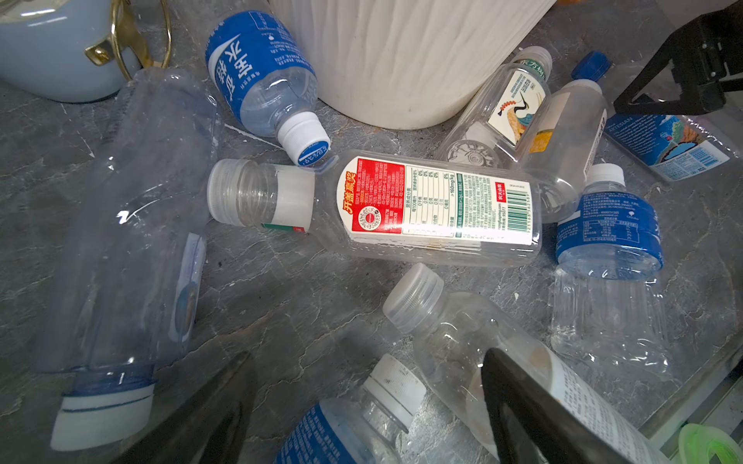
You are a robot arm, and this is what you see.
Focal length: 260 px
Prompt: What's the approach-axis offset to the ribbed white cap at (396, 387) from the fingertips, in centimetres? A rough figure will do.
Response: For the fingertips to be even with the ribbed white cap at (396, 387), the arm must advance 2 centimetres.

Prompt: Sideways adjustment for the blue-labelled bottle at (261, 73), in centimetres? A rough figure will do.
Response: I need to move sideways to line up with the blue-labelled bottle at (261, 73), and the move is 7 centimetres left.

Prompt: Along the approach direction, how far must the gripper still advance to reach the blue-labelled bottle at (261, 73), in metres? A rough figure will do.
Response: Along where the gripper points, the separation between its tips and the blue-labelled bottle at (261, 73) is 0.12 metres.

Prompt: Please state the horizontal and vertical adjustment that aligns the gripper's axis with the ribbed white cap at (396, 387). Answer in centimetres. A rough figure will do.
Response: To line the gripper up with the ribbed white cap at (396, 387) in its own frame, it should move 1 centimetre right and 5 centimetres down.

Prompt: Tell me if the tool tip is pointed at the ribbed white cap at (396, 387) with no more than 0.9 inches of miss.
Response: nope

